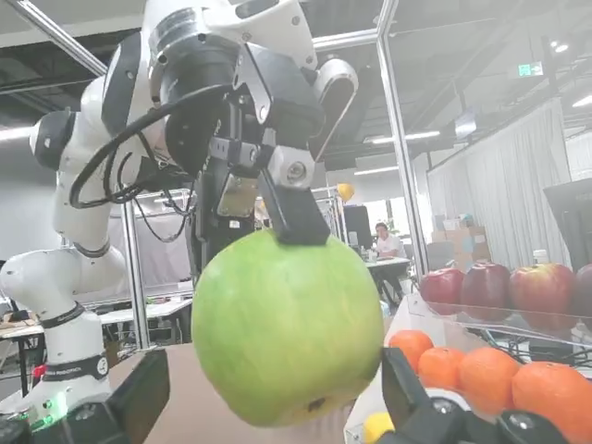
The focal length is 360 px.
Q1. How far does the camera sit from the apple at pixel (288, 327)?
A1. 12.0 cm

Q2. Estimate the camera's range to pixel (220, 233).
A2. 25.8 cm

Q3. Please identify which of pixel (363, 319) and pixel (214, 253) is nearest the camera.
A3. pixel (363, 319)

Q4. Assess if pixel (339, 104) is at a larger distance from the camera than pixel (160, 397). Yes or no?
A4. yes

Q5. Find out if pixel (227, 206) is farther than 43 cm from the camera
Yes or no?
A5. no

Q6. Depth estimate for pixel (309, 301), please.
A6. 12.6 cm

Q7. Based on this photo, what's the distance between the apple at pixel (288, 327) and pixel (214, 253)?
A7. 15.0 cm

